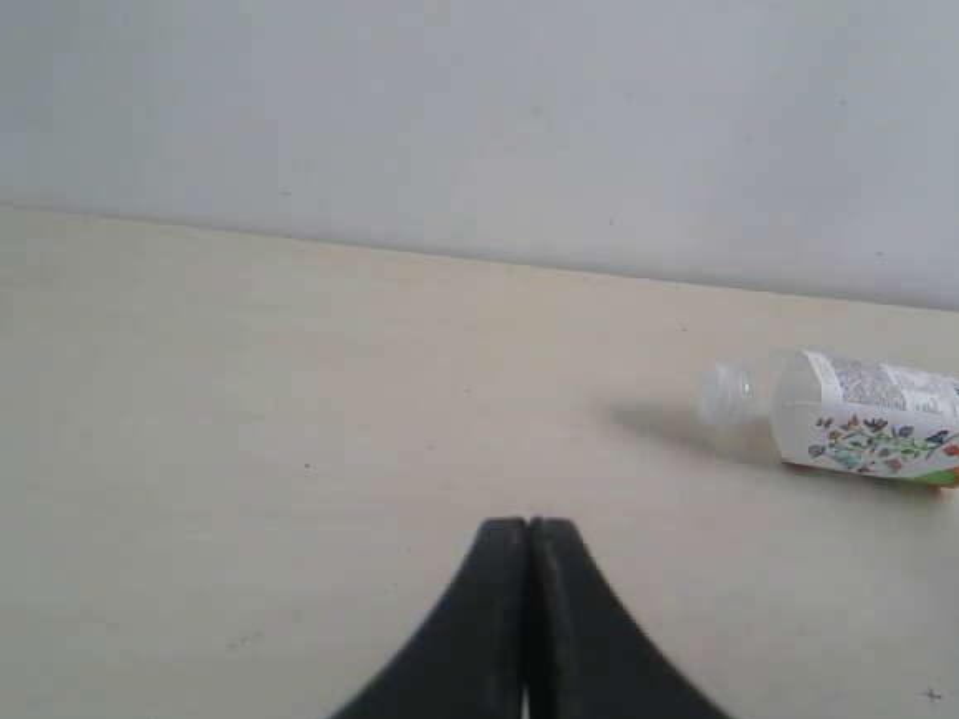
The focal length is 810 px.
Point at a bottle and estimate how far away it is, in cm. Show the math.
Location: (848, 414)
Endpoints: (845, 471), (864, 363)
Span in the image = √((864 − 845)² + (471 − 363)²) = 110 px
Real span ≈ 6.8 cm
Depth = focal length × real span / span in the image = 810 × 6.8 / 110 = 50.1 cm
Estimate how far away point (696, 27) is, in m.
0.565
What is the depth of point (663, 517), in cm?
45.4
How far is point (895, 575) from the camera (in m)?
0.456
